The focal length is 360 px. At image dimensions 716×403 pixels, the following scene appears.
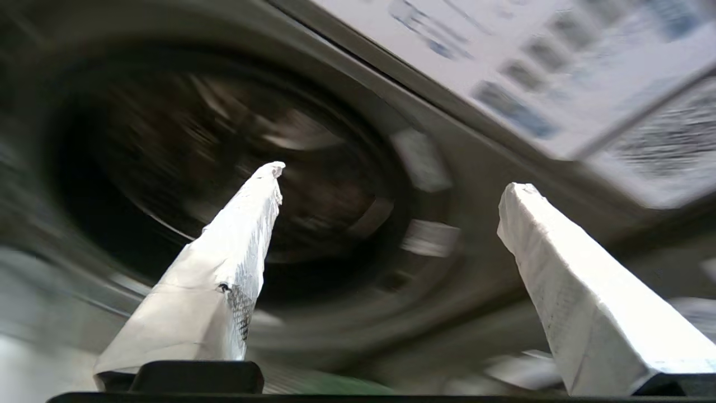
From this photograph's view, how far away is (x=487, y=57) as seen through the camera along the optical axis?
22.7 centimetres

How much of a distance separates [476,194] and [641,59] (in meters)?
0.147

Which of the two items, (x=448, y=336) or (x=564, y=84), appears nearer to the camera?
(x=564, y=84)

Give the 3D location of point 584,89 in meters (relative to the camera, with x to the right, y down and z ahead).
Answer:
(0.148, -0.076, 0.234)

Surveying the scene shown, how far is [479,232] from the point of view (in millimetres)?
360

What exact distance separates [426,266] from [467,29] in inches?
10.50

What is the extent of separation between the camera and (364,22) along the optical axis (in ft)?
0.730

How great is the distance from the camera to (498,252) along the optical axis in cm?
38.3

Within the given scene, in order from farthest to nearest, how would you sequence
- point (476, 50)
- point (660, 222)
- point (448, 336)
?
1. point (448, 336)
2. point (660, 222)
3. point (476, 50)

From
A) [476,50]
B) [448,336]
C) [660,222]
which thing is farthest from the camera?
[448,336]

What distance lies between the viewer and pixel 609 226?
333 mm

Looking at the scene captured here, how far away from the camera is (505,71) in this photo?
23.2 cm

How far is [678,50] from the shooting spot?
0.687ft

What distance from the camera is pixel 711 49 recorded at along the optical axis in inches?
8.13

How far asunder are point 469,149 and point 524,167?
4.8cm

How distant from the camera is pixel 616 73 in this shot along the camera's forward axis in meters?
0.224

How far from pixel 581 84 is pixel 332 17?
165 mm

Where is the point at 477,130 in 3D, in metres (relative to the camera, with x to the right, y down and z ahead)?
(0.090, -0.056, 0.271)

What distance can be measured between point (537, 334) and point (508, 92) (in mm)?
392

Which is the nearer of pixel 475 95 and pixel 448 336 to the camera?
pixel 475 95

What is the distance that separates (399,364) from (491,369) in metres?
0.163

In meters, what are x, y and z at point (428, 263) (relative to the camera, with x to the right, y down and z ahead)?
(0.081, 0.066, 0.412)
